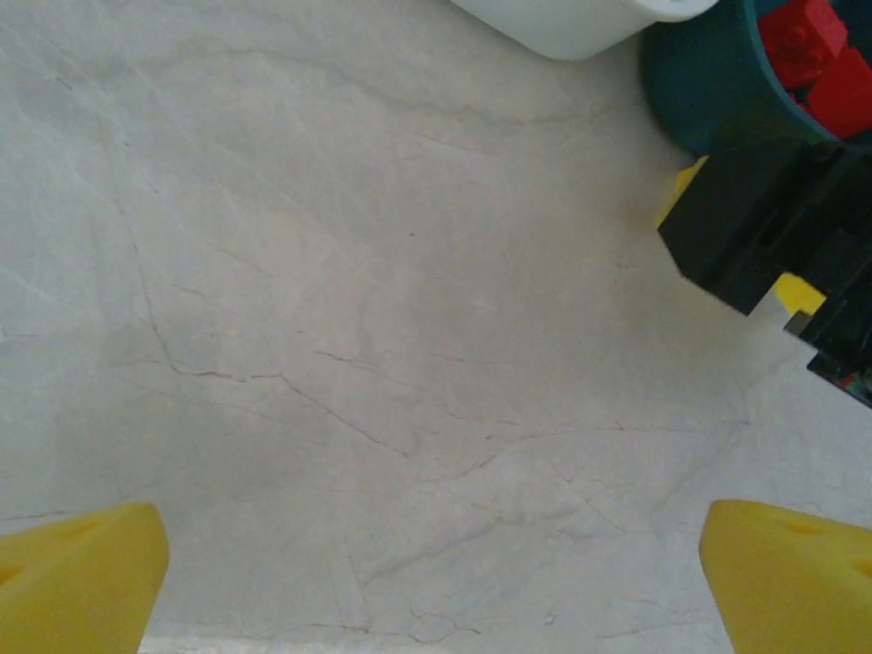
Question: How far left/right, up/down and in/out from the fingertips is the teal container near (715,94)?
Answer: Right 12.9cm; up 6.3cm; forward 19.2cm

